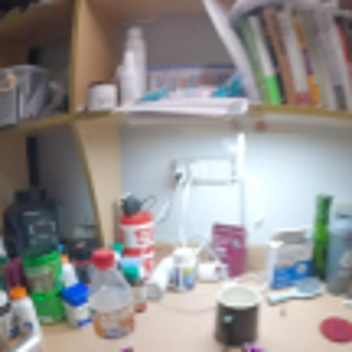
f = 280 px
For this photo, is the small dark cylindrical cup at (236,314) or the wooden shelf at (278,115) closer to the camera? Answer: The small dark cylindrical cup sits closer.
Of the two, point (203,223) and point (285,69), which is closest to the camera? Answer: That's point (285,69).
Tell me the distance from the viewpoint to point (232,239). Answer: Close to 78.1 centimetres.
